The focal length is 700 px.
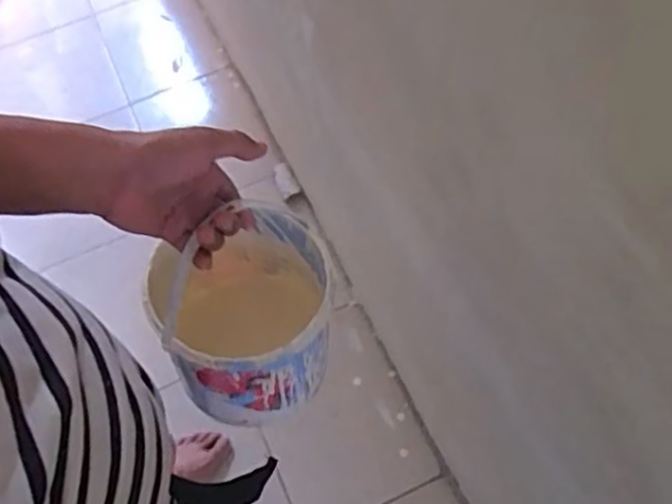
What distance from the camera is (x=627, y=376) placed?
0.494m

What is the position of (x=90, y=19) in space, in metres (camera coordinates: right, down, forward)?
(-0.783, -0.742, 2.227)

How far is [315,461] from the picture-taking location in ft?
4.243

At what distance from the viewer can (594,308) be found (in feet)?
1.595

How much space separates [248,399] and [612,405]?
0.339m

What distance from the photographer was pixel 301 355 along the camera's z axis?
0.659 m

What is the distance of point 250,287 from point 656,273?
0.524 meters

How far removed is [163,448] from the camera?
410mm

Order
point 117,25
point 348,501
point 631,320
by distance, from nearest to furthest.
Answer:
point 631,320, point 348,501, point 117,25

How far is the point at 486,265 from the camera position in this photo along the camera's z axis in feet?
2.179

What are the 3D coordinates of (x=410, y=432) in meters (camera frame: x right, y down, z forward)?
(0.142, 0.342, 1.321)

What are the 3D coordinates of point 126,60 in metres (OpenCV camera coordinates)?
(-0.701, -0.642, 2.336)

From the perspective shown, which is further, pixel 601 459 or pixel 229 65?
pixel 229 65

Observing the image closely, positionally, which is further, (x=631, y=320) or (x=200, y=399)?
(x=200, y=399)

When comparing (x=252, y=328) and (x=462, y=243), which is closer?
(x=462, y=243)

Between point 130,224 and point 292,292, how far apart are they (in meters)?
0.334

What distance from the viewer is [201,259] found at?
55.4 cm

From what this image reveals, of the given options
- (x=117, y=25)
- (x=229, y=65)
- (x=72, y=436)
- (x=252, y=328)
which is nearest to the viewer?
(x=72, y=436)

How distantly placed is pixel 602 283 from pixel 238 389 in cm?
36.2

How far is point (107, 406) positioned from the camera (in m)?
0.368

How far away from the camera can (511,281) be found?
0.623 m

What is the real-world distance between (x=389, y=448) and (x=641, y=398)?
34.07 inches

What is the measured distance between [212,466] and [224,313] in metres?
0.580
